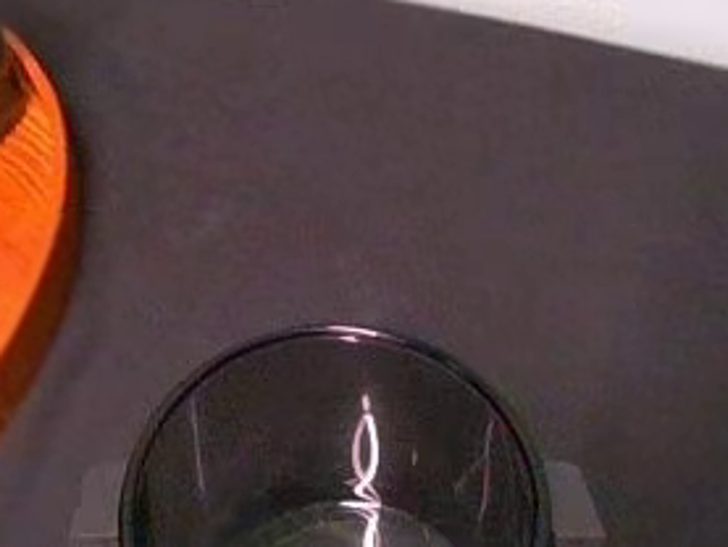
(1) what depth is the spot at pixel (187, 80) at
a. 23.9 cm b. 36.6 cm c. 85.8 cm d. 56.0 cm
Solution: b
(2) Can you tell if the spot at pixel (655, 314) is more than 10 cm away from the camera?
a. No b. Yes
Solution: b
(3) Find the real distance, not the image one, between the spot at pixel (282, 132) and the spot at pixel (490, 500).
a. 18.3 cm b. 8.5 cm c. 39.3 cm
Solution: a
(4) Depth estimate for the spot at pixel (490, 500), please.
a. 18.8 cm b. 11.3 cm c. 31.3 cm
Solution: a
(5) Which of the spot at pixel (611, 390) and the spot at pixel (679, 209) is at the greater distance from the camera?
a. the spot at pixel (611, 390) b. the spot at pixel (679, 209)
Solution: b
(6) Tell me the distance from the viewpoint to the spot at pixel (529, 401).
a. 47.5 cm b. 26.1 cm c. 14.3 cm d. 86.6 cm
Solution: b
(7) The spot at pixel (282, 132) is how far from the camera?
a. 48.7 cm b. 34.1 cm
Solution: b
